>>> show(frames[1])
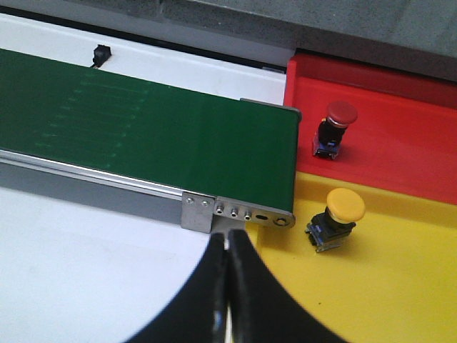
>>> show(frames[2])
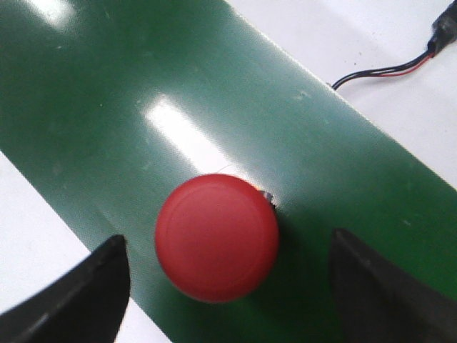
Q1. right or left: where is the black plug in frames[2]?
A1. Right.

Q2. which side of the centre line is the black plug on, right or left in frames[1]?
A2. Left.

